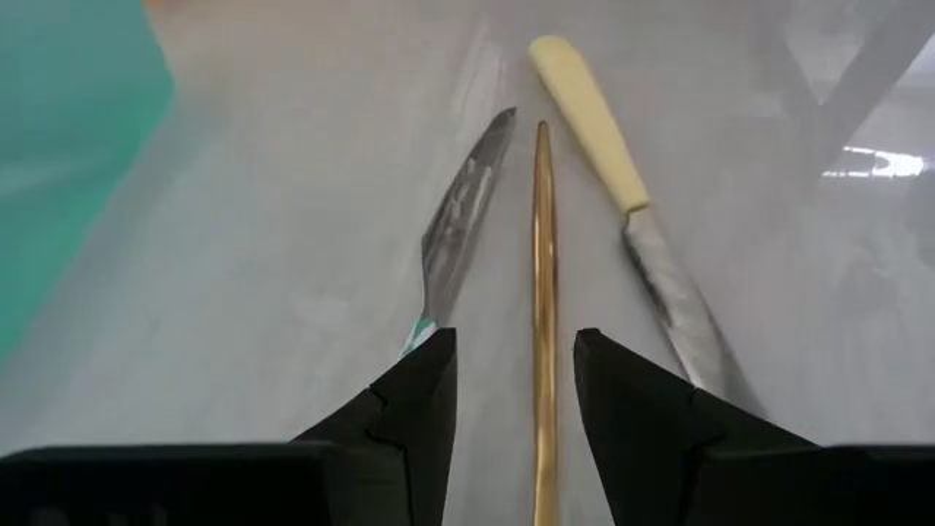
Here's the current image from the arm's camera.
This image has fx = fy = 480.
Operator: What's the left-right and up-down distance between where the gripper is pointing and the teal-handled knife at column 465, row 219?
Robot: 13 mm left, then 13 mm up
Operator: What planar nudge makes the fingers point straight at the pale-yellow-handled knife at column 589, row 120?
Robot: 37 mm right, then 46 mm up
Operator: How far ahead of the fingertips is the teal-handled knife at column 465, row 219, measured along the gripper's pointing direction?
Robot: Approximately 71 mm
